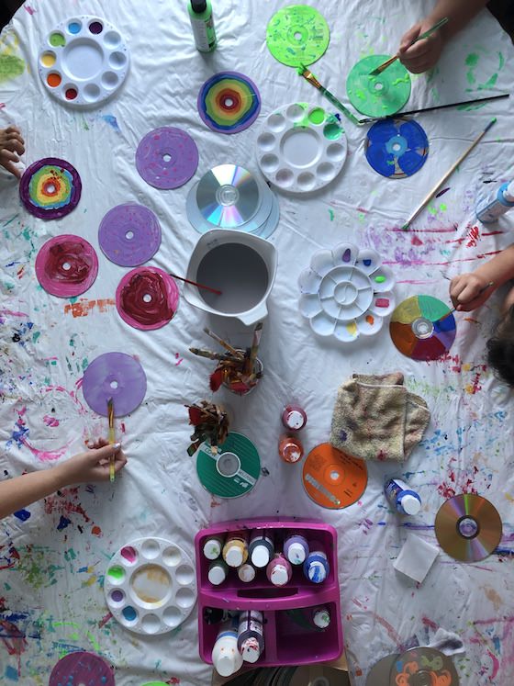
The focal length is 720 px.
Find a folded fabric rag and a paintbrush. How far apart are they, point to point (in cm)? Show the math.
Folded fabric rag: pixel (378, 418), depth ≈ 132.2 cm
Paintbrush: pixel (446, 175), depth ≈ 137.6 cm
Gap across the image ≈ 47.6 cm
Depth gap = 137.6 − 132.2 = 5.4 cm
Total distance = √(gap across the image² + depth gap²) = √(47.6² + 5.4²) = 47.9 cm
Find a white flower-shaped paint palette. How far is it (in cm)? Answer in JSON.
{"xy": [346, 292], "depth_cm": 134.5}
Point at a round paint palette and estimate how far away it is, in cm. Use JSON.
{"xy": [150, 586], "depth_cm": 131.1}
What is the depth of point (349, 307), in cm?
134.7
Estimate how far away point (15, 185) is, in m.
1.404
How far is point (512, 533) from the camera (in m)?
1.315
